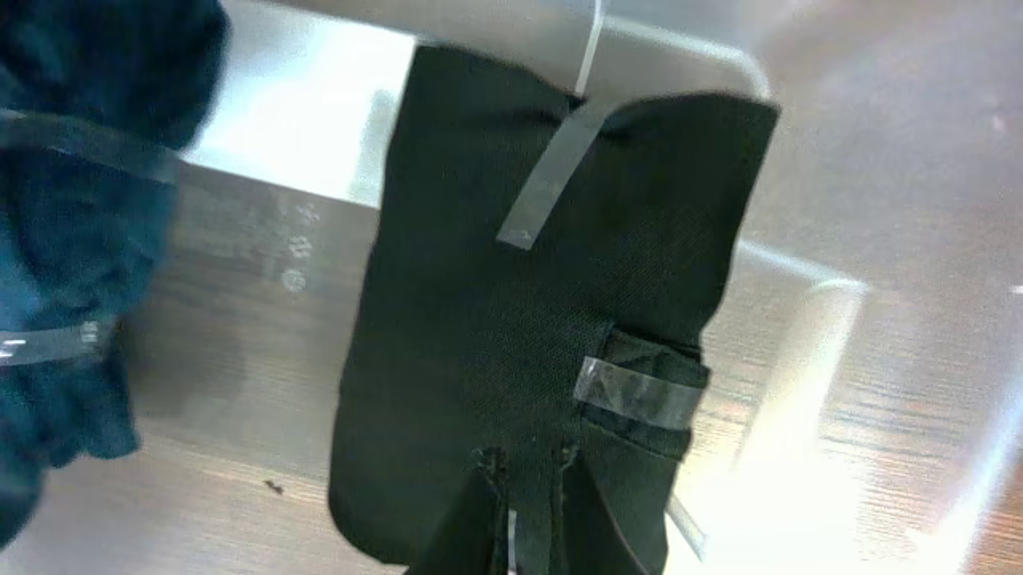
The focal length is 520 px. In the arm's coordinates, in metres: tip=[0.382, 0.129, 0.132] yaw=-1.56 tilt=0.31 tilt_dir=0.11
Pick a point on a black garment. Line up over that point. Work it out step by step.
Black garment: pixel (488, 313)
Spot straight below the gripper: (515, 368)
Offset right in the image ~ -0.009 m
Offset up in the image ~ 0.017 m
Image right, in the arm's axes = (cos(yaw), sin(yaw)) = (cos(-1.56), sin(-1.56)) = (0.011, -1.000)
Image up, in the arm's axes = (-sin(yaw), cos(yaw)) = (1.000, 0.011)
Move = offset right * image right + offset up * image up = -0.009 * (0.011, -1.000) + 0.017 * (1.000, 0.011) = (0.017, 0.009) m
New position = tip + move = (0.382, 0.129) + (0.017, 0.009) = (0.399, 0.138) m
Distance to move = sqrt(0.017**2 + 0.009**2) = 0.019 m
Lined up to begin with (within 0.02 m)? 0.019 < 0.02, so yes
